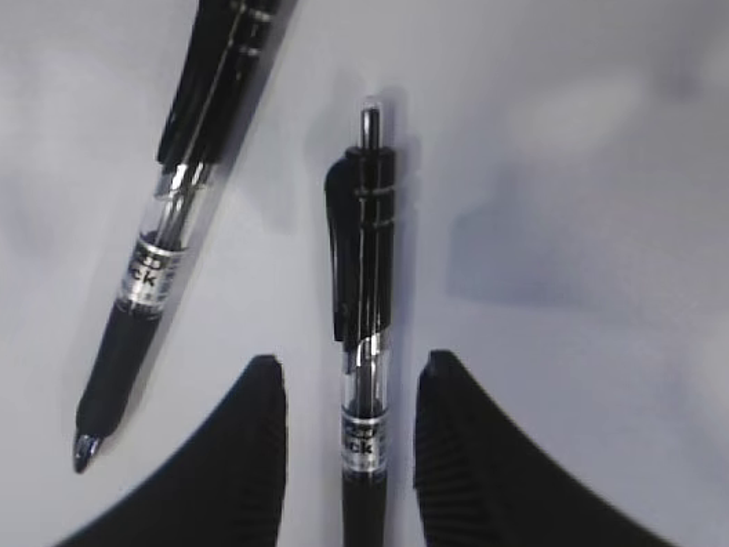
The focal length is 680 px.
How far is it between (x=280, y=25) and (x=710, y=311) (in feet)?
0.388

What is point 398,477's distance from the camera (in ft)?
0.615

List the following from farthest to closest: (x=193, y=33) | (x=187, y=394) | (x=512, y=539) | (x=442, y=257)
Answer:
(x=187, y=394)
(x=442, y=257)
(x=193, y=33)
(x=512, y=539)

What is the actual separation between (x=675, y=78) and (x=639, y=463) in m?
0.097

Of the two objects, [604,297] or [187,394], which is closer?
[604,297]

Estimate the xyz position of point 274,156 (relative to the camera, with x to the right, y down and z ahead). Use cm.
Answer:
(-2.1, -2.7, 15.7)

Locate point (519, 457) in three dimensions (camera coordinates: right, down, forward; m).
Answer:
(0.019, 0.022, 0.085)

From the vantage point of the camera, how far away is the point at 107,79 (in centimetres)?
15.4

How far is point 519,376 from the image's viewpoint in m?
0.173

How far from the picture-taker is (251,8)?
0.137 meters

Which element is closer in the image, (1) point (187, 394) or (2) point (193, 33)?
(2) point (193, 33)

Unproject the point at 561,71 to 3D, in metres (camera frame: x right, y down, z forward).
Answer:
(0.042, -0.043, 0.144)

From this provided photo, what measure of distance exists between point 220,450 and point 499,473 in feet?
0.111

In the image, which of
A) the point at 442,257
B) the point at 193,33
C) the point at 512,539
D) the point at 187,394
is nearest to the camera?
the point at 512,539

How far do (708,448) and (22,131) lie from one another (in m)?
0.185

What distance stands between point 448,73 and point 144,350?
0.100 meters

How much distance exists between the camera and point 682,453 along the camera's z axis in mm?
177

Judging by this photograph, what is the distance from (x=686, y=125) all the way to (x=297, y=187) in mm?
87

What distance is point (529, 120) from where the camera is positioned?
0.149 metres

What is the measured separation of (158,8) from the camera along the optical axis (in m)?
0.147

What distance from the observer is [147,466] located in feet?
0.635

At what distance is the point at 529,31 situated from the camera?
142mm

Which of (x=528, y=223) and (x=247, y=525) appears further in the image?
(x=528, y=223)
